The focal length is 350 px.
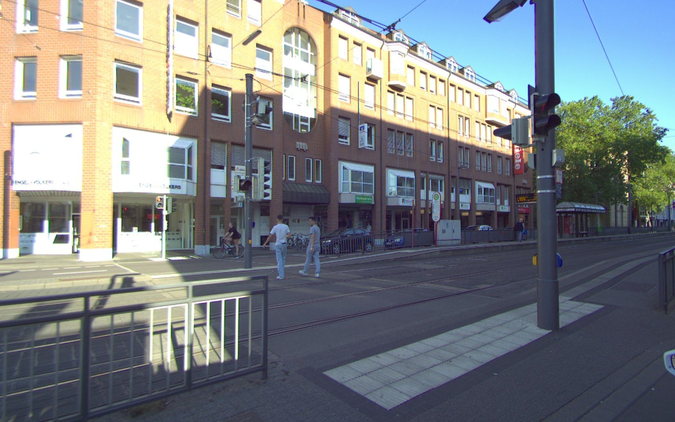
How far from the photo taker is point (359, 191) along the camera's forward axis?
2769 centimetres

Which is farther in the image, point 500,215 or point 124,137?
point 500,215

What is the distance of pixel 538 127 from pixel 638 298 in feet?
14.3

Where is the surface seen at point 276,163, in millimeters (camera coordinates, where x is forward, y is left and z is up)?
(23707, 4127, 3048)

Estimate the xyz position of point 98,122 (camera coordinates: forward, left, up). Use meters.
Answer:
(17.53, 11.82, 4.19)

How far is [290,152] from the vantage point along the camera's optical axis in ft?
84.3

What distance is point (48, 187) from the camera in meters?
16.9

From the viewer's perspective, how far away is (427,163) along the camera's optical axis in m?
34.0

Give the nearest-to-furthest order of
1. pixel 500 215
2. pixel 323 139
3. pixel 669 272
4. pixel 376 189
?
pixel 669 272
pixel 323 139
pixel 376 189
pixel 500 215

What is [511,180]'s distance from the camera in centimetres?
4521

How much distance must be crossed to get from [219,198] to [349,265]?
1539 cm

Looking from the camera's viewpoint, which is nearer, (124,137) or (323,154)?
(124,137)

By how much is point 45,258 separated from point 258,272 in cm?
1304

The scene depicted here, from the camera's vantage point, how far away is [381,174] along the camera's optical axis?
30020 millimetres

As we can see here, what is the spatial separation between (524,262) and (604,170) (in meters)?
48.6

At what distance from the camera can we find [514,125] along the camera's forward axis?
5.22m

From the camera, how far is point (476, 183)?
130 feet

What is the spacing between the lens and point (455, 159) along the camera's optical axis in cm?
3712

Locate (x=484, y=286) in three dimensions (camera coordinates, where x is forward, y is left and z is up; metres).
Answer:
(8.21, -3.47, -1.72)

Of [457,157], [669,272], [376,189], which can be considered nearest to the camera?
[669,272]

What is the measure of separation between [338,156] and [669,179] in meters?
79.7

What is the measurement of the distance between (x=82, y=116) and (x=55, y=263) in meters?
6.96

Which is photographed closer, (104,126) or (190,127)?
(104,126)
